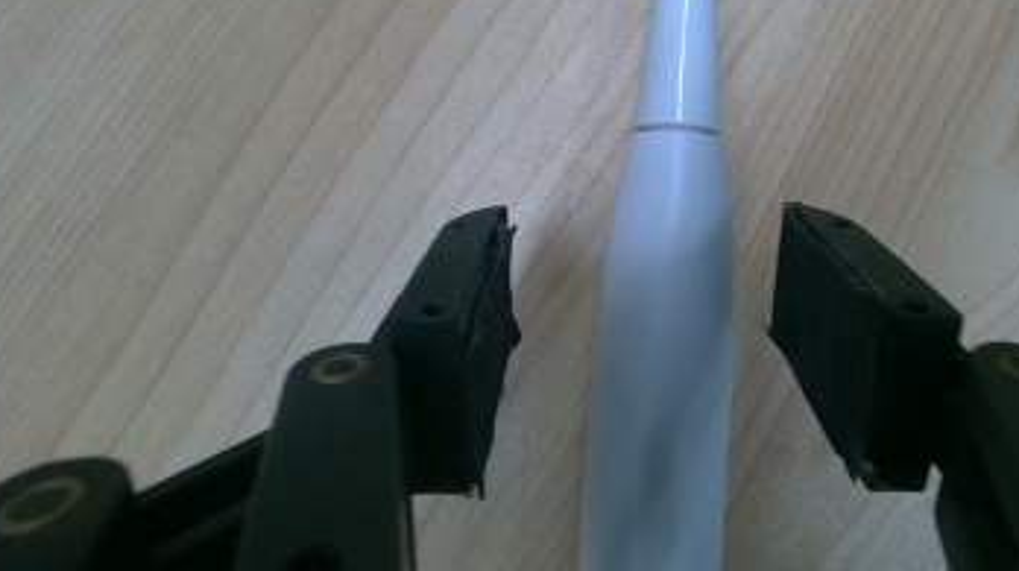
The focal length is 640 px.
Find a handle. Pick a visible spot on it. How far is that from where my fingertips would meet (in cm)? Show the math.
Where the fingertips would meet: pixel (634, 262), depth: about 11.4 cm
Handle: pixel (663, 308), depth: about 9.5 cm
Ahead = object depth - fingertip depth = 9.5 - 11.4 = -1.9 cm
Right of the fingertips: about 0.3 cm
Down from the fingertips: about 0.6 cm
Total distance = sqrt(ahead^2 + right^2 + down^2) = sqrt((-1.9)^2 + 0.3^2 + 0.6^2) = 2.0 cm
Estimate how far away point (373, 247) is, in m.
0.13
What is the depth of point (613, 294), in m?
0.10
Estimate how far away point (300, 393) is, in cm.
6.3
